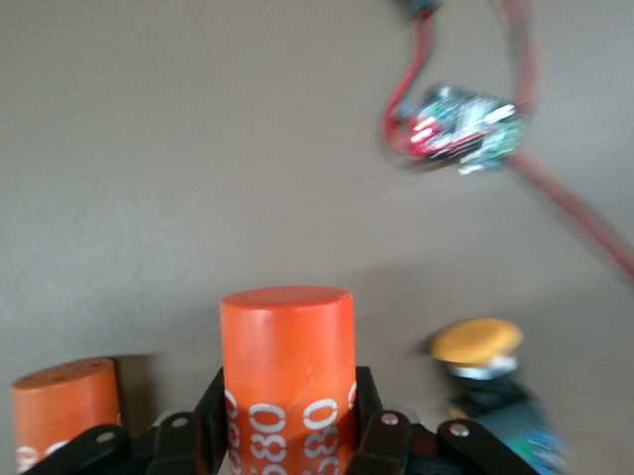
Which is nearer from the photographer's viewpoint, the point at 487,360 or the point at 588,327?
the point at 487,360

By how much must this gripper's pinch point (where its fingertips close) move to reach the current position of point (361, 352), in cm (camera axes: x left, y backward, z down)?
(-3.3, -5.1, 0.0)

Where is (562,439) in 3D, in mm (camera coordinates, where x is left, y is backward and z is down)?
(-133, -209, 109)

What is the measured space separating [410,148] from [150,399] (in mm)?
206

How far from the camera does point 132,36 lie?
220 mm

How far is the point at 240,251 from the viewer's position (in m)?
0.218

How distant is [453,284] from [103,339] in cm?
20.4

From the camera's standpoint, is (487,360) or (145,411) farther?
(145,411)

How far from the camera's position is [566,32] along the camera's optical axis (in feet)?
0.673

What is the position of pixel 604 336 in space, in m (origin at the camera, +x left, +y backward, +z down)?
(-0.154, -0.206, 0.052)

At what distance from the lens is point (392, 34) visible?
0.691 feet

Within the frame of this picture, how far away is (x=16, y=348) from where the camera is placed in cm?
22.8

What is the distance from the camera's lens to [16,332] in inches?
8.97

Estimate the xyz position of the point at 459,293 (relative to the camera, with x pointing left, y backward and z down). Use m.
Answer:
(-0.077, -0.211, 0.028)

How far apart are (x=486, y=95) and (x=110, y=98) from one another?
214 mm

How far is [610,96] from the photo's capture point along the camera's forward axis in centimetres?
20.4

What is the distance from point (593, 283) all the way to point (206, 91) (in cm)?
23.9

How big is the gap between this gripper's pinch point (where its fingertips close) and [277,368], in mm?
53

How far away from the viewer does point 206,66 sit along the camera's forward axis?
0.218m

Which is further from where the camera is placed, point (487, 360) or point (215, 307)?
point (215, 307)

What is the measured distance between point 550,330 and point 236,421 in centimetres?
17.5

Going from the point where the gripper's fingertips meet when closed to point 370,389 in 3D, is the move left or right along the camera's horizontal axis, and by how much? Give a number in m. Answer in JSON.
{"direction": "right", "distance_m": 0.029}

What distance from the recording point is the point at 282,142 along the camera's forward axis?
0.215 metres

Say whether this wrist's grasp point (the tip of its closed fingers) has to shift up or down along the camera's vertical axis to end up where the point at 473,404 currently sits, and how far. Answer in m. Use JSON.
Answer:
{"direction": "down", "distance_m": 0.022}

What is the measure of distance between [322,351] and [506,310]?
136 mm
